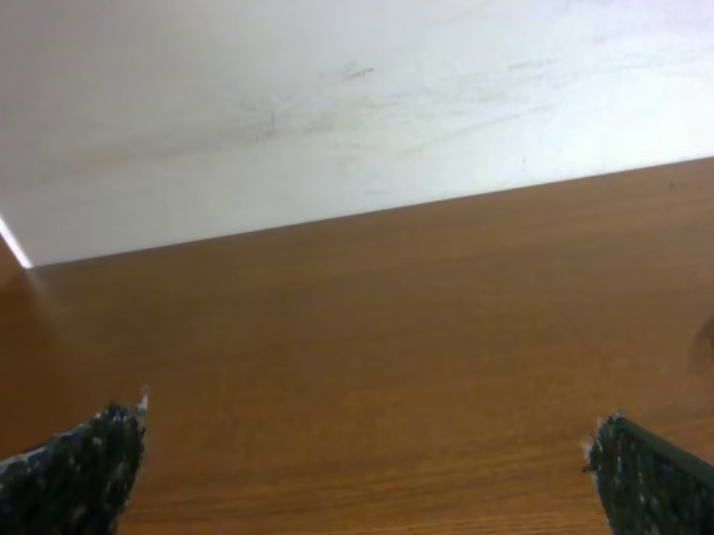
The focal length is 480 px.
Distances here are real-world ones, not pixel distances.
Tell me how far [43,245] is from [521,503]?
2.304ft

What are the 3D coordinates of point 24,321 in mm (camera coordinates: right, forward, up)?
(-375, 555, -61)

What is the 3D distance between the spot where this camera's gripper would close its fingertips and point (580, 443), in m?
0.232

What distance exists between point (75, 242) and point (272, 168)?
1.012ft

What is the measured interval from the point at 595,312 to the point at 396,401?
0.175m

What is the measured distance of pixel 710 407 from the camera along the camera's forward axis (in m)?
0.277

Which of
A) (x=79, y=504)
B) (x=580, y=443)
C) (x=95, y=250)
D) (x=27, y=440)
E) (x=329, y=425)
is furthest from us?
(x=95, y=250)

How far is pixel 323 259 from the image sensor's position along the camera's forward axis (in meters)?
0.545

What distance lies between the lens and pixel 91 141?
61.2cm

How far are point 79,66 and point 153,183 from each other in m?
0.153

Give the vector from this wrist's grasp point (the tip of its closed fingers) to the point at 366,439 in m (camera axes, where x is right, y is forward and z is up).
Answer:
(0.004, 0.218, -0.078)

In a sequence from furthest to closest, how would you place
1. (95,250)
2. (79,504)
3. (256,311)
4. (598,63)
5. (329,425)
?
(95,250) → (598,63) → (256,311) → (329,425) → (79,504)

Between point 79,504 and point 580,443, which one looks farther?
point 580,443

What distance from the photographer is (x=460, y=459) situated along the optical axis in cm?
28.4

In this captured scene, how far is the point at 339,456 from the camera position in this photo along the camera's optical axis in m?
0.304

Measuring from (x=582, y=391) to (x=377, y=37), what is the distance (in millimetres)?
424

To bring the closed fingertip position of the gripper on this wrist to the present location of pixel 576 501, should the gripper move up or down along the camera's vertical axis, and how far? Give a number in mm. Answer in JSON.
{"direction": "down", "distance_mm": 89}

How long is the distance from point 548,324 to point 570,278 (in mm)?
70

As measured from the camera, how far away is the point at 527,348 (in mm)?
353

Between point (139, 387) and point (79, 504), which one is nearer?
point (79, 504)

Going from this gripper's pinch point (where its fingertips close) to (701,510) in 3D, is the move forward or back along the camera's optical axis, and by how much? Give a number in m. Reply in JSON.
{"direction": "back", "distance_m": 0.028}

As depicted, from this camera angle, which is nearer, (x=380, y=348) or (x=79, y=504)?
(x=79, y=504)

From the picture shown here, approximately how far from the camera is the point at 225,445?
1.094 ft

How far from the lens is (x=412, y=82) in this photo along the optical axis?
555mm

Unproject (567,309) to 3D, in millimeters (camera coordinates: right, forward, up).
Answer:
(170, 383, -34)

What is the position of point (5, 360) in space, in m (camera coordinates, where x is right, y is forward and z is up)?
(-0.351, 0.492, -0.093)

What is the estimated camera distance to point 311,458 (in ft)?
1.010
